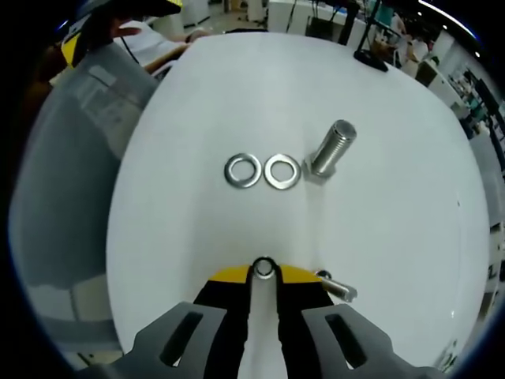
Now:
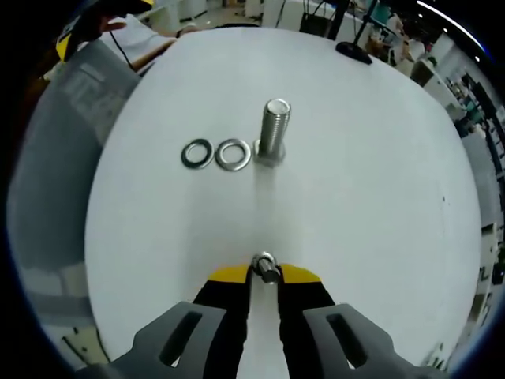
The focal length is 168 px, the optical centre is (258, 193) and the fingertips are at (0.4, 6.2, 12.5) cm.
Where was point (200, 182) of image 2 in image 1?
[248, 202]
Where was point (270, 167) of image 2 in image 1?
[319, 184]
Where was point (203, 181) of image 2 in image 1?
[251, 200]
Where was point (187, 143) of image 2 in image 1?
[227, 158]
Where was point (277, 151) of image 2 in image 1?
[331, 170]
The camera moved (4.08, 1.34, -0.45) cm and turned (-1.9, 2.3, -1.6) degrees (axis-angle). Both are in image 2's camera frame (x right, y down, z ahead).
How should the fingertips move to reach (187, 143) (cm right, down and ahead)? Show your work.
In image 1: (227, 158)
Lens distortion: too large to triangulate
Estimated depth ~ 16.4 cm
Right of the camera ~ -7.7 cm
Down from the camera ~ -5.4 cm
Offset = (right, down, depth) - fingertips = (-7.7, -5.4, 16.4) - (0.4, 6.2, 12.5) = (-8.1, -11.6, 3.9) cm
Between the fingers? no
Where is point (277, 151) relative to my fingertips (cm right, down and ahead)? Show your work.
In image 1: (331, 170)
Lens distortion: too large to triangulate
Estimated depth ~ 14.4 cm
Right of the camera = (x - centre x) * depth / focal length = (277 - 258) * 14.4 / 168 = 1.6 cm
Down from the camera = (y - centre y) * depth / focal length = (151 - 193) * 14.4 / 168 = -3.6 cm
Offset = (right, down, depth) - fingertips = (1.6, -3.6, 14.4) - (0.4, 6.2, 12.5) = (1.2, -9.8, 1.9) cm
Between the fingers? no
